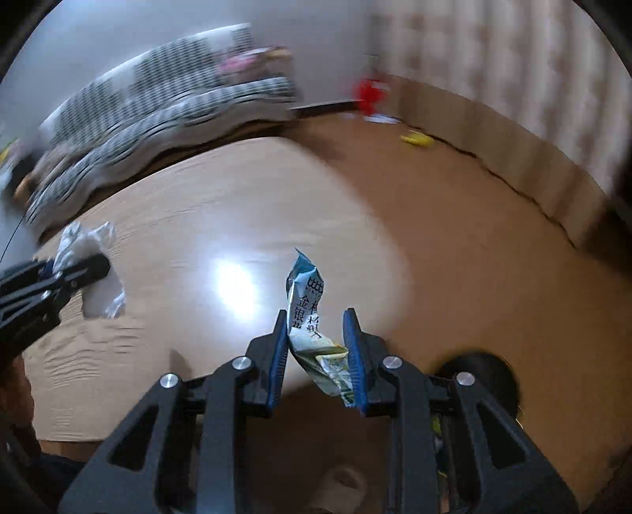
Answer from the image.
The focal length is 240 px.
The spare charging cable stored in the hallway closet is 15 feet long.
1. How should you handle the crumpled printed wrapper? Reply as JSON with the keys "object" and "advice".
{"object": "crumpled printed wrapper", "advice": "Grip it lightly but securely, since it is thin and flexible and could tear or slip."}
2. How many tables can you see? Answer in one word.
One
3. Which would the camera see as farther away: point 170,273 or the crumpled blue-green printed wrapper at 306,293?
Point 170,273.
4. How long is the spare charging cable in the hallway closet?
15 feet
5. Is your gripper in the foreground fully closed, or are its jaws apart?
Jaws apart, partly open
